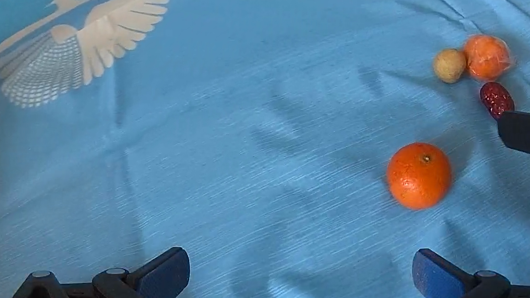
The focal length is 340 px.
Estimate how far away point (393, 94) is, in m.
0.234
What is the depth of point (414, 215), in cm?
18.8
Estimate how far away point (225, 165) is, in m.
0.220
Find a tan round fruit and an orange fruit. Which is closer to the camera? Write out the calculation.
Tan round fruit: at (450, 63), depth ≈ 22.7 cm
Orange fruit: at (419, 171), depth ≈ 17.6 cm
Depths: 17.6 < 22.7
Closer to the camera: orange fruit
